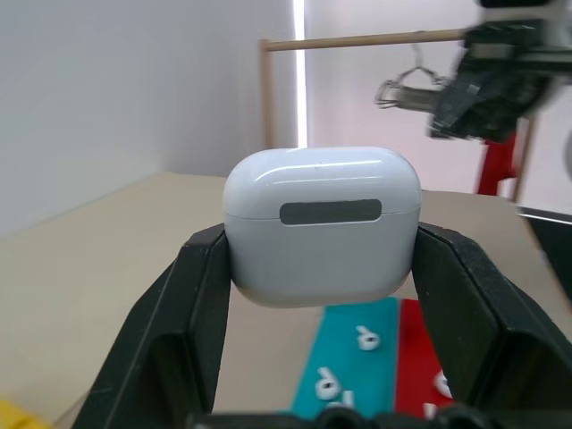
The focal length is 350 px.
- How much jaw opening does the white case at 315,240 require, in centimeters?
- approximately 4.8cm
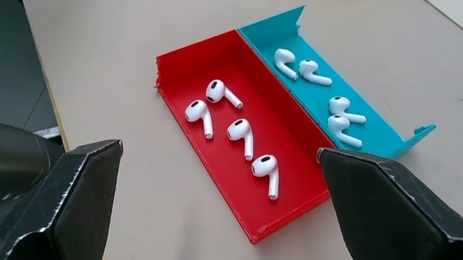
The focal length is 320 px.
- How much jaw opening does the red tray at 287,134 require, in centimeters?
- approximately 8.1cm
